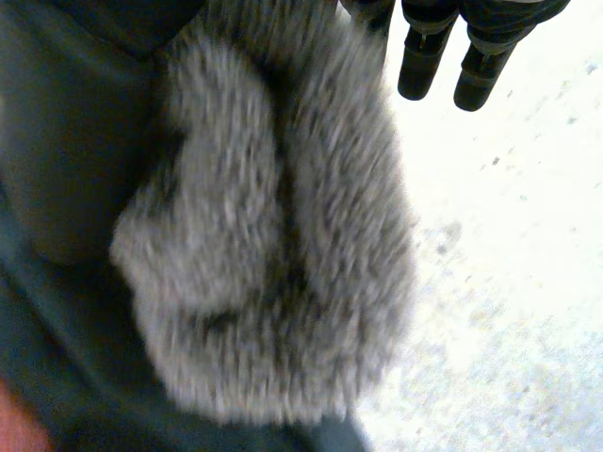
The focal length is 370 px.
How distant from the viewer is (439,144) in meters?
0.514

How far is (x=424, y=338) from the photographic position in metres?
0.524

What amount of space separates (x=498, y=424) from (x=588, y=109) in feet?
1.478

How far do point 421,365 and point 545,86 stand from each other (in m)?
0.422

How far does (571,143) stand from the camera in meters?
0.498

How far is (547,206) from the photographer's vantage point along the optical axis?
503 millimetres

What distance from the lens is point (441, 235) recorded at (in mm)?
518

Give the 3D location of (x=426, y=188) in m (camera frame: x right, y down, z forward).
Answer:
(0.179, -0.048, 0.518)

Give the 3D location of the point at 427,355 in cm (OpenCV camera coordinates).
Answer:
(18.3, 18.8, 52.5)

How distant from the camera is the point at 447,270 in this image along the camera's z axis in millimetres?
519

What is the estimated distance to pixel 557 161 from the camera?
501mm

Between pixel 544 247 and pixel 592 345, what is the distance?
14.9 cm

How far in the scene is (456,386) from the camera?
1.713ft

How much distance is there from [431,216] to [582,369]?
0.967 ft

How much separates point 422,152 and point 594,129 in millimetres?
228

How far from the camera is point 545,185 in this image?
0.503 meters

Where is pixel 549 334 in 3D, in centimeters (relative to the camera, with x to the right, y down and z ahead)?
(34.7, 15.5, 50.8)

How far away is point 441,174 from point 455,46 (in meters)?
0.178
